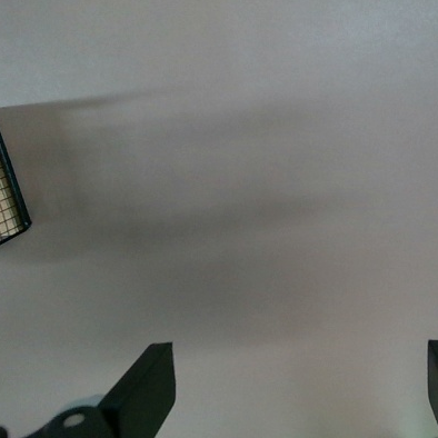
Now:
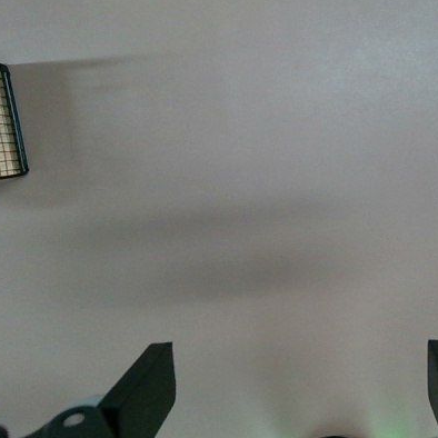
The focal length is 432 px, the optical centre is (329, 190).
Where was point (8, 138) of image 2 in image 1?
[4, 193]
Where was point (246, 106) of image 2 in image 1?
[269, 143]
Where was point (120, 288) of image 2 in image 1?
[145, 338]
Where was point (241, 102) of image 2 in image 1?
[264, 140]
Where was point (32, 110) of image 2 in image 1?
[27, 158]
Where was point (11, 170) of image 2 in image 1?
[12, 229]
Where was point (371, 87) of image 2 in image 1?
[412, 116]
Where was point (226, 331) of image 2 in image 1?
[259, 374]
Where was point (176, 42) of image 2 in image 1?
[185, 75]
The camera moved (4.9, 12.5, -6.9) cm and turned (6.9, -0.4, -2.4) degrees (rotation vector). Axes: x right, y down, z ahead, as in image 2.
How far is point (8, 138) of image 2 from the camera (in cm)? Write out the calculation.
Same point in image 1: (4, 193)
Lens distortion: too large to triangulate
Estimated depth ≈ 60.7 cm
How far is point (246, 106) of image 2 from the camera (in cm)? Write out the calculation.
Same point in image 1: (269, 143)
Lens distortion: small
With the camera's turn undone = (269, 143) rotated by (-6.9, 0.4, 2.4) degrees = (273, 193)
Parallax in y = 193 − 106 = 87 px
Pixels from centre = 193 − 190 = 3 px
Depth = (focal length × move down − pixels from centre × move ahead) ÷ parallax = (432 × 12.5 − 3 × (-6.9)) ÷ 87 = (5400 − (-20.7)) ÷ 87 = 5420.7 ÷ 87 = 62.3 cm
